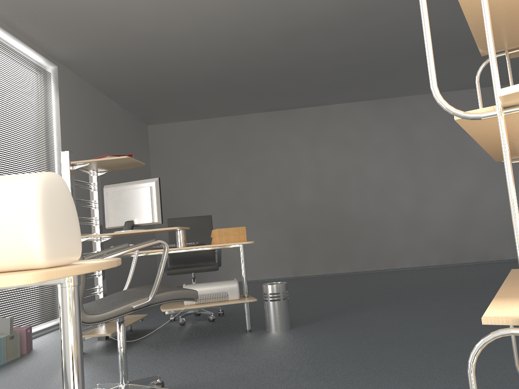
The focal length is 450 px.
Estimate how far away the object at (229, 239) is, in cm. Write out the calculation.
Endpoints: (211, 240), (246, 238)
True span ≈ 27.9 cm
Span in pixels = √((246 − 211)² + (240 − 238)²) = 35 px
Depth = focal length × true span / span in pixels = 450 × 27.9 / 35 = 358.7 cm
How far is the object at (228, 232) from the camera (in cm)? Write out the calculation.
Endpoints: (211, 233), (246, 231)
True span ≈ 27.7 cm
Span in pixels = √((246 − 211)² + (233 − 231)²) = 35 px
Depth = focal length × true span / span in pixels = 450 × 27.7 / 35 = 356.1 cm
